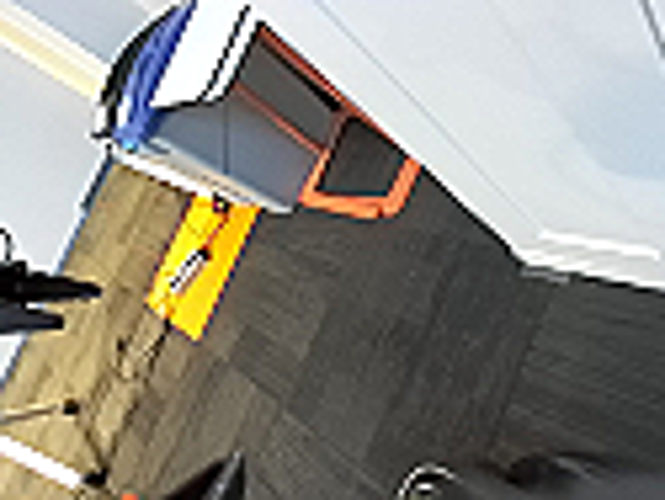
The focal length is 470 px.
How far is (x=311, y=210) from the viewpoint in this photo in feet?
5.537

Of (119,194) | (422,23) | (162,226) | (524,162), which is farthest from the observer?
(119,194)

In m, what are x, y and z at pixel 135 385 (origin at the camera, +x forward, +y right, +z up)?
(2.034, -0.882, -0.609)

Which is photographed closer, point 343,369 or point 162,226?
point 343,369

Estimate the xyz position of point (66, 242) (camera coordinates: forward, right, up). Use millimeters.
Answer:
(2117, -1247, 37)

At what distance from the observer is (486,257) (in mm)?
1139

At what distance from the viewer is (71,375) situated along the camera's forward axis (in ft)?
8.476

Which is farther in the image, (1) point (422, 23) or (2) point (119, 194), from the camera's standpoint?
(2) point (119, 194)

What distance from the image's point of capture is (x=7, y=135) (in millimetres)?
1899

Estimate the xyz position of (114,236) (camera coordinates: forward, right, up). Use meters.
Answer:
(3.027, -1.453, 0.088)

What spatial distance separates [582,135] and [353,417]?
35.40 inches

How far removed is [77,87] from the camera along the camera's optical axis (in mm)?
2014

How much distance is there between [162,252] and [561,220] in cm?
205.6

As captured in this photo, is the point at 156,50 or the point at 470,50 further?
the point at 156,50

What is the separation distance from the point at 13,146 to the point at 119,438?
133.3 cm

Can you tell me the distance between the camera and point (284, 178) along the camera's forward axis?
1.676 metres

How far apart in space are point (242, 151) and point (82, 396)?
1.714 meters

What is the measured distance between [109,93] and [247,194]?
658 mm

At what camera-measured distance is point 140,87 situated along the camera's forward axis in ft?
4.659

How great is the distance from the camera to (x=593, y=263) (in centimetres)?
92.0

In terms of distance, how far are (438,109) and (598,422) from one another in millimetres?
650

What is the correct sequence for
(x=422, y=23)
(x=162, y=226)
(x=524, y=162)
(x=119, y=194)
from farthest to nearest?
(x=119, y=194) > (x=162, y=226) > (x=524, y=162) > (x=422, y=23)

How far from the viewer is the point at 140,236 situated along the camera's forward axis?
270.3 centimetres
